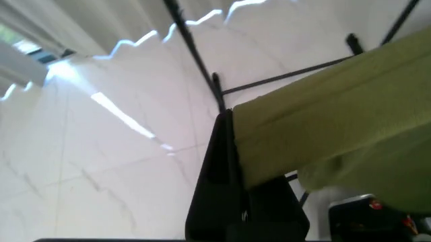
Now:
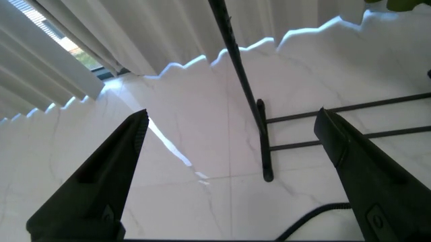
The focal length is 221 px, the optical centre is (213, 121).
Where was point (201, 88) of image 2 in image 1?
[157, 65]
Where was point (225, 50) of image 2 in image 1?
[175, 25]
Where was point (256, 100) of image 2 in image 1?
[211, 74]
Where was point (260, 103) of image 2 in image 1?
[215, 76]
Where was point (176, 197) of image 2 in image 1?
[150, 170]
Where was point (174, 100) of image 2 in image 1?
[131, 80]
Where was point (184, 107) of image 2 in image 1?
[142, 86]
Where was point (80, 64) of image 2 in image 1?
[13, 48]
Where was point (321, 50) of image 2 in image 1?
[264, 21]
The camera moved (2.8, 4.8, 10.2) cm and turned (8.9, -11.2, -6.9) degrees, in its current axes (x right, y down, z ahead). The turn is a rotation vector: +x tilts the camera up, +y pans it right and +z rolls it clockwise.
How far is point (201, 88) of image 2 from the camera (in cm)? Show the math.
Match in image 1: (157, 65)
Lens distortion: small
With the camera's turn undone = (157, 65) rotated by (-8.9, 11.2, 6.9) degrees = (207, 98)
Parallax in y = 98 - 88 = 10 px
Pixels from centre = 98 - 121 = -23 px
Depth = (focal length × move down - pixels from centre × move ahead) / parallax = (221 × 4.8 - (-23) × 10.2) / 10 = (1060.8 - (-234.6)) / 10 = 1295.4 / 10 = 129.5 cm
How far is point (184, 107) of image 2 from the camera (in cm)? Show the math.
Match in image 1: (142, 86)
Lens distortion: small
With the camera's turn undone = (142, 86) rotated by (-8.9, 11.2, 6.9) degrees = (190, 116)
Parallax in y = 116 - 107 = 9 px, too small to triangulate
Depth ≈ 126.0 cm
